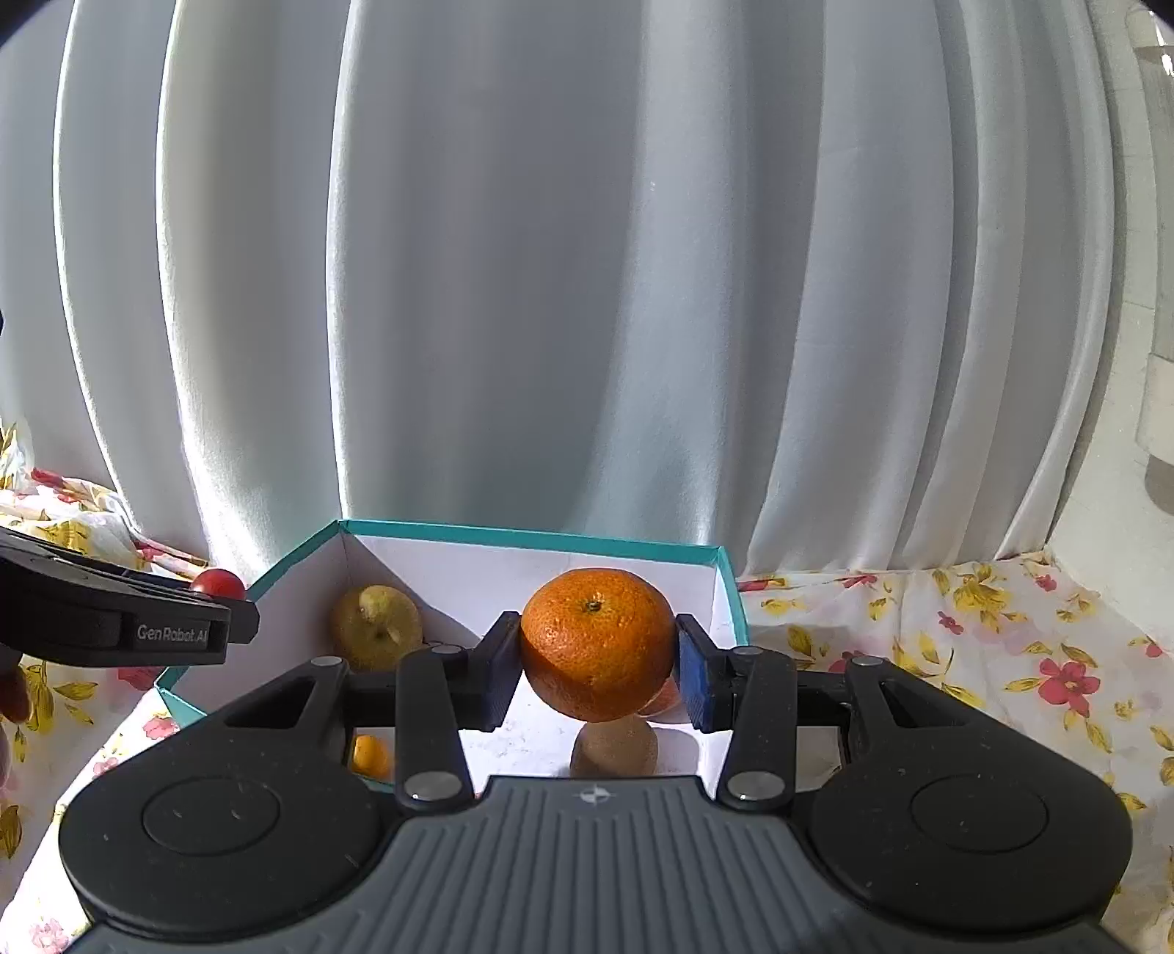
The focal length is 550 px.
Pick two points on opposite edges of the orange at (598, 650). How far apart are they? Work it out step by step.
Physical size ~ 3.7 cm
Edges: (598, 569), (598, 721)
Size in the image = 721 - 569 = 152 px
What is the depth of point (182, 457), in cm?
41.4
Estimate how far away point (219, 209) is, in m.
0.292
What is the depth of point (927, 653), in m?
0.367
